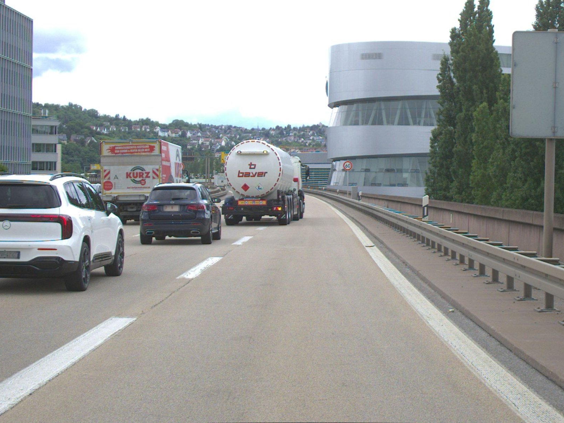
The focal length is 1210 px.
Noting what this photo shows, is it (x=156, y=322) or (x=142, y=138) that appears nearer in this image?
(x=156, y=322)

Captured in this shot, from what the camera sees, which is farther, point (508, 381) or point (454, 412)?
point (508, 381)

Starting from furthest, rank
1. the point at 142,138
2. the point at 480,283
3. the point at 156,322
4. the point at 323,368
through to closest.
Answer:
the point at 142,138 > the point at 480,283 > the point at 156,322 > the point at 323,368

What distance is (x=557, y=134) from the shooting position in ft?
55.9

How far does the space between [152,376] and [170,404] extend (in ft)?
3.98

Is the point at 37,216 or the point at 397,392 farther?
the point at 37,216

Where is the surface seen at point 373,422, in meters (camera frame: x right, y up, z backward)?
(0.61, -1.38, -7.95)

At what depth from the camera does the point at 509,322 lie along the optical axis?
13.2 meters

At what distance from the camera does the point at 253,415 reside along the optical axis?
8.09m

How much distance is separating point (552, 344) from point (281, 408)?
3.91 meters

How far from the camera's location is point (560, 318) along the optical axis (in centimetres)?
1348

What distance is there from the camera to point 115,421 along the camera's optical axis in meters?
7.82

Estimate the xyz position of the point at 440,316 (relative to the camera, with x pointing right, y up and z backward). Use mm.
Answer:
(1900, -1252, -14479)

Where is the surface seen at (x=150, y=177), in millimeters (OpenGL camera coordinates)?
(-5362, 1395, -49224)

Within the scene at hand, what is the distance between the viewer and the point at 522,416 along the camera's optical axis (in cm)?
828

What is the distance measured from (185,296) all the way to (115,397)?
26.1 feet

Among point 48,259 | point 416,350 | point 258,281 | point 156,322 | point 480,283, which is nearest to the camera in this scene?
point 416,350

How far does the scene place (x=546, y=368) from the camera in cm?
1017

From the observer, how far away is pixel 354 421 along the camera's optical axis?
26.0 ft

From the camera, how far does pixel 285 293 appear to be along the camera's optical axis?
682 inches

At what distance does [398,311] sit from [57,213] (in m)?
4.66

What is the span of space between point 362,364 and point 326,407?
2163mm

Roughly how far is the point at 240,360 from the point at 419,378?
1712 mm
